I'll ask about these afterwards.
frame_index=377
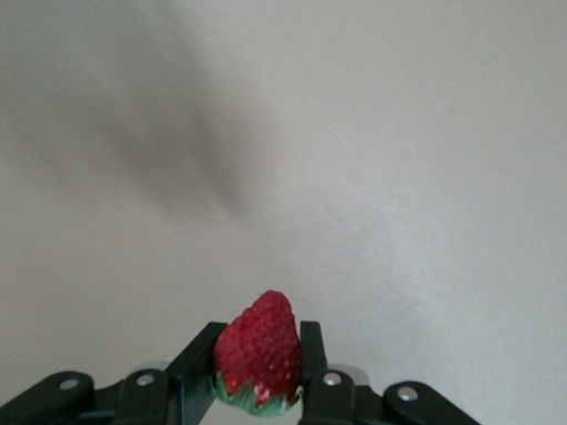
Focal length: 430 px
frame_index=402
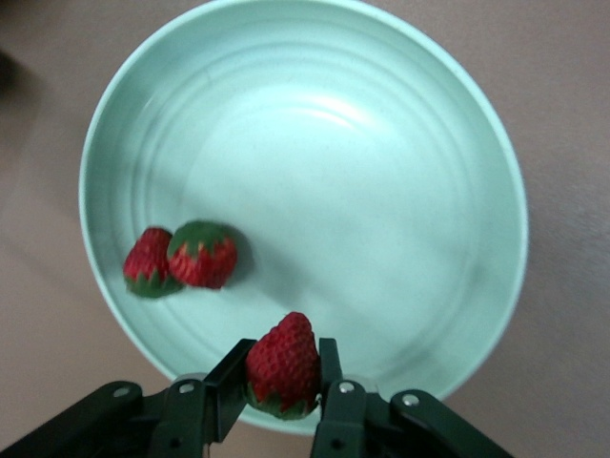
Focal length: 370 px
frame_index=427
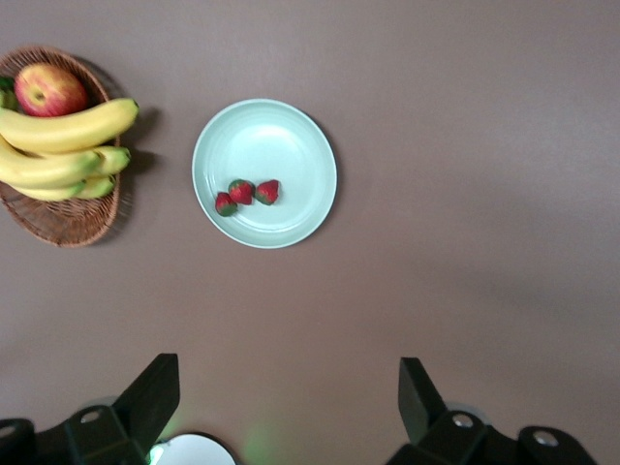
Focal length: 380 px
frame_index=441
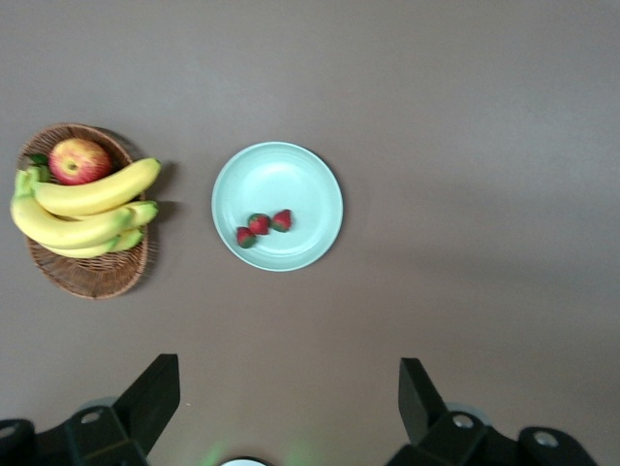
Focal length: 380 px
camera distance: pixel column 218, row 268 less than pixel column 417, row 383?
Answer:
nope
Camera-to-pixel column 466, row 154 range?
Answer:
approximately 22.0 inches
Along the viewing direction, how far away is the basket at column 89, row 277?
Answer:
approximately 24.9 inches
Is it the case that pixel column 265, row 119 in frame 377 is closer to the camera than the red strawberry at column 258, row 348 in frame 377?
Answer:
nope
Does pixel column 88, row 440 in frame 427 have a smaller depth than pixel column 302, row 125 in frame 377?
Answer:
yep
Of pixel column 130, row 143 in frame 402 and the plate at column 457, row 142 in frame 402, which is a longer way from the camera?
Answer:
pixel column 130, row 143 in frame 402
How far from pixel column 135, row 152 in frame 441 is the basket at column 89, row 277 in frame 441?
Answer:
approximately 9.0 inches
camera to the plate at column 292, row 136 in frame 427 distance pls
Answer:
approximately 19.7 inches
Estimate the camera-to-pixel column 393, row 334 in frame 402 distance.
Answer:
approximately 7.1 inches
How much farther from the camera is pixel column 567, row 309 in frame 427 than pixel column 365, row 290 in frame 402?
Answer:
13.2 inches
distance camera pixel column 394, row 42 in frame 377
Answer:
approximately 8.5 inches
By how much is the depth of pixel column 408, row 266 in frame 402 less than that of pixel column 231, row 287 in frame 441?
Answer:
18.2 inches
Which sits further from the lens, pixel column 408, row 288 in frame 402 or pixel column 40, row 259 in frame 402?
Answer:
pixel column 40, row 259 in frame 402
